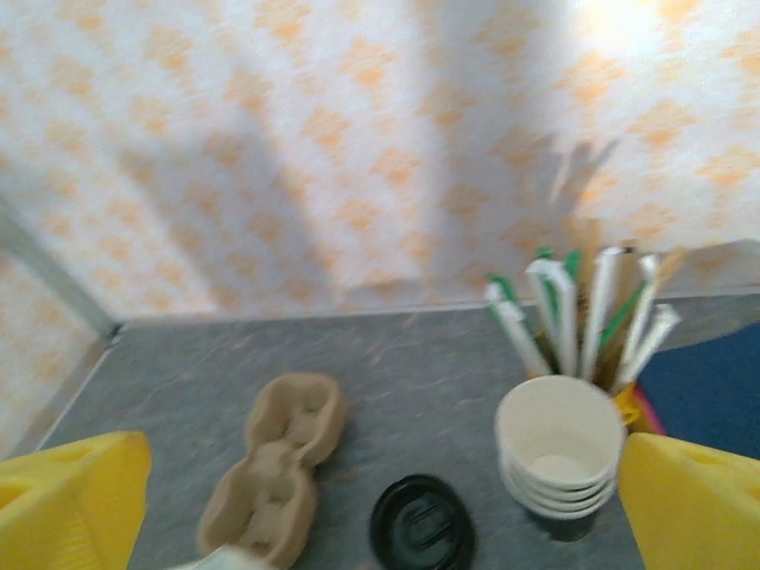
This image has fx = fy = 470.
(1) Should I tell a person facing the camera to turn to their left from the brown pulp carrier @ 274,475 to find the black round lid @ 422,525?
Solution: Yes.
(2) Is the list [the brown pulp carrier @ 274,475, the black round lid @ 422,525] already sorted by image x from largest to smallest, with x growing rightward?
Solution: No.
